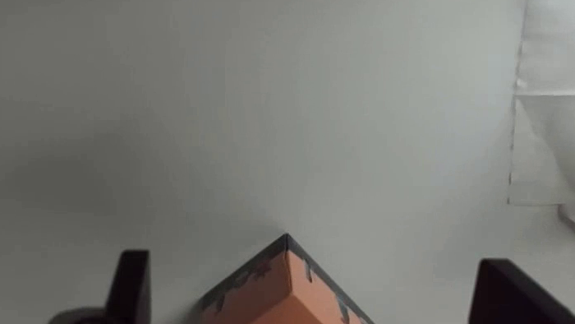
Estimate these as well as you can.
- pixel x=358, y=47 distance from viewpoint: 0.559 metres
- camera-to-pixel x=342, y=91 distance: 0.570 metres
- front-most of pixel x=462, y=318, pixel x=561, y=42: pixel x=561, y=42
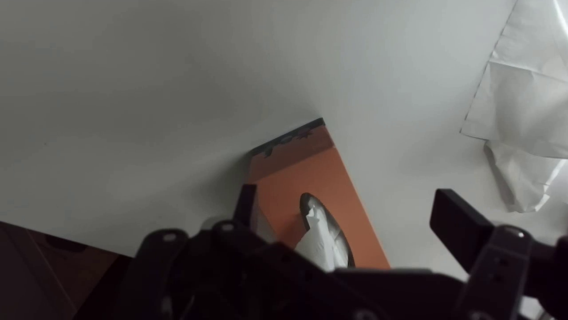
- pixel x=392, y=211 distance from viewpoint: 0.551 metres
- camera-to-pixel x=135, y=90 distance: 0.460 metres
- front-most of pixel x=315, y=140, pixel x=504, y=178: pixel x=315, y=140
